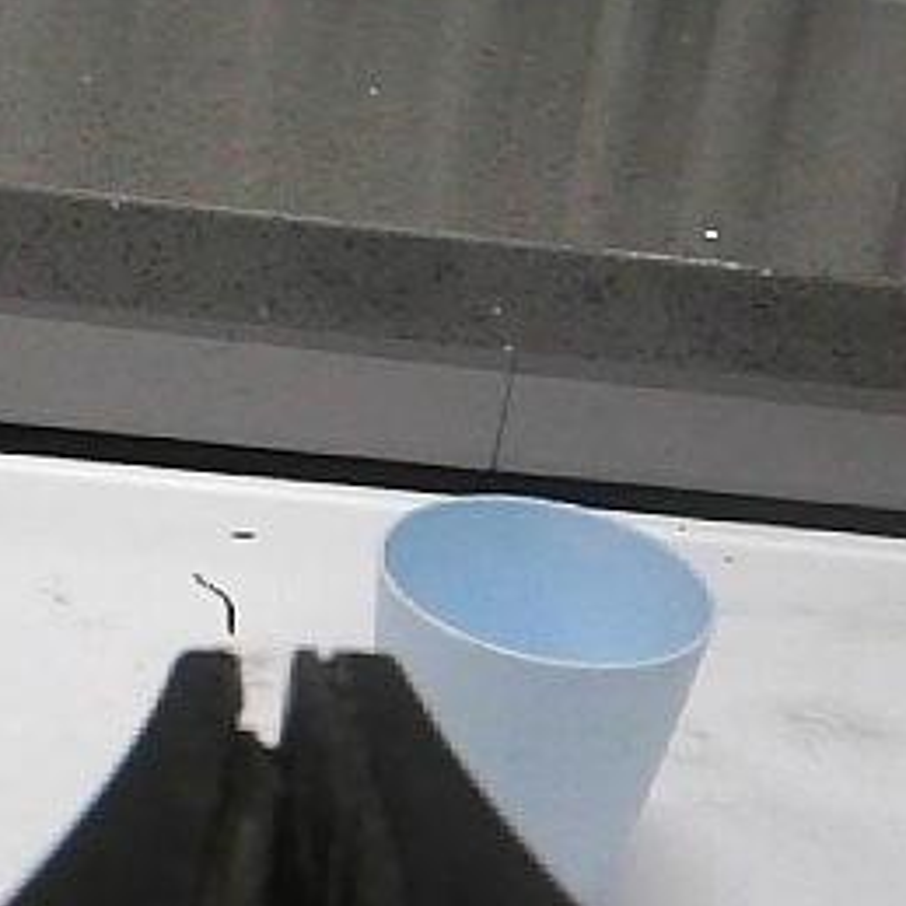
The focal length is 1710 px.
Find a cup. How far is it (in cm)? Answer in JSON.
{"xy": [547, 676], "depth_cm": 35.1}
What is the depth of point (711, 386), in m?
0.592
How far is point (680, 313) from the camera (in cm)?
57.9
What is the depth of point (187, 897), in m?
0.086
